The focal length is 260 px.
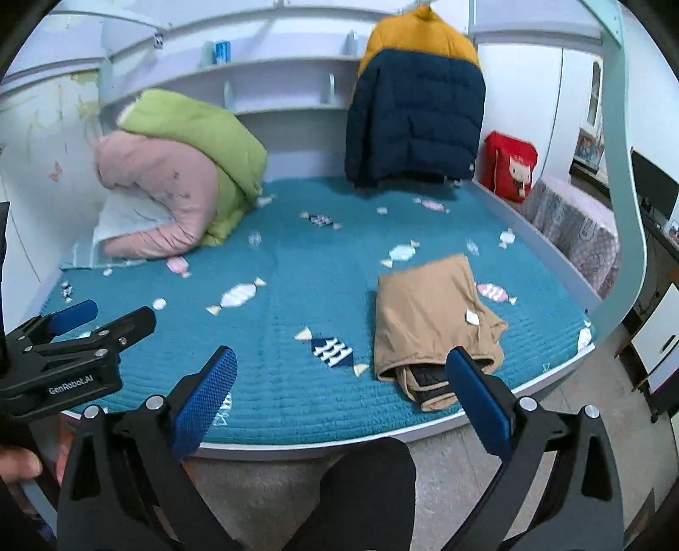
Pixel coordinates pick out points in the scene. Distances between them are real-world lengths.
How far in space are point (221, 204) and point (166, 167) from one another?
0.791 ft

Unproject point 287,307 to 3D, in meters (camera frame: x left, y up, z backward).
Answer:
(0.125, -0.080, -0.646)

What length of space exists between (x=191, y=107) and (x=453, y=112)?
1.08 metres

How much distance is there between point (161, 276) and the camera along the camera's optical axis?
69.7 centimetres

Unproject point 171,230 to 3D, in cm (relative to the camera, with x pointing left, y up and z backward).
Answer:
(54.4, 15.0, -73.2)

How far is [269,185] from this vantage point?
120.3 cm

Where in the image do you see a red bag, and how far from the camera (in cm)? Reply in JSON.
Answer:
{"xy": [509, 169], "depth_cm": 132.4}

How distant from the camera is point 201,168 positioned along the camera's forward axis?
719 millimetres

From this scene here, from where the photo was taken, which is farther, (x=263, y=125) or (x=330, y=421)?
(x=263, y=125)

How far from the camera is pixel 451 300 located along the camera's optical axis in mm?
552

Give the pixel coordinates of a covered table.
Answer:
[572, 229]

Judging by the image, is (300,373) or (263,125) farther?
(263,125)

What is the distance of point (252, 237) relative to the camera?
0.87 m

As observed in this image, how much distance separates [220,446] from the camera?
36.1 cm

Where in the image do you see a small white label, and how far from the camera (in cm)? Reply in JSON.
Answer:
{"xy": [471, 317], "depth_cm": 52.1}

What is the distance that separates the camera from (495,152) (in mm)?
1336

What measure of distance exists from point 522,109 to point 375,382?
2026 millimetres

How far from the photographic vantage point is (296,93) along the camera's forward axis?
1.08m

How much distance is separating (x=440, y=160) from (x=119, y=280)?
138.3 centimetres

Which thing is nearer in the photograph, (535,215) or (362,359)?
(362,359)
